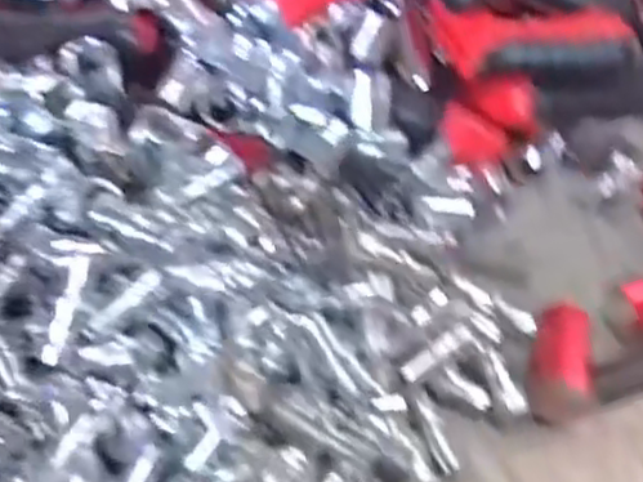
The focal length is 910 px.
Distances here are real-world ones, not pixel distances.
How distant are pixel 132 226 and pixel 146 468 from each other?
0.112 m

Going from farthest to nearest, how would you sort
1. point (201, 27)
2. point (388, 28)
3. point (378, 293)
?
1. point (388, 28)
2. point (201, 27)
3. point (378, 293)

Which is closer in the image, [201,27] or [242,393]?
[242,393]

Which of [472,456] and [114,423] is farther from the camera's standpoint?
[472,456]

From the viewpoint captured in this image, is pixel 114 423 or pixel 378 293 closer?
pixel 114 423

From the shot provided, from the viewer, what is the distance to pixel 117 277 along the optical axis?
430 mm

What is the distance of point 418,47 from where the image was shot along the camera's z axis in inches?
24.54

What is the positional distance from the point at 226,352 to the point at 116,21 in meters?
0.223

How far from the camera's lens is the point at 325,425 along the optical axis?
418 millimetres

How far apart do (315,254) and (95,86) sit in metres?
0.161

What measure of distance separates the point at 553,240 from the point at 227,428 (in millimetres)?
279

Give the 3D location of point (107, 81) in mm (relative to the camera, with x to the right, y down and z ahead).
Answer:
(-122, -91, 513)

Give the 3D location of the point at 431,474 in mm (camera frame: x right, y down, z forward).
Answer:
(53, 113, 449)

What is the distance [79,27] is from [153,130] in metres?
0.083

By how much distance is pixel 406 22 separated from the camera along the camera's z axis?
0.623m

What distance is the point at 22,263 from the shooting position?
429 mm

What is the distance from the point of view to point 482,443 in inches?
18.74

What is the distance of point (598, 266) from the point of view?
0.583 metres

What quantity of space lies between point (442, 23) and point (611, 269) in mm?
197

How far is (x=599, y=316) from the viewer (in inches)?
21.51

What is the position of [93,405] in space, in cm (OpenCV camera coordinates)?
(-9.9, 7.1, 39.4)

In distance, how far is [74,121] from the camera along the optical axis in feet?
1.569

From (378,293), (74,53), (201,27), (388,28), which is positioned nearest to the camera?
(378,293)
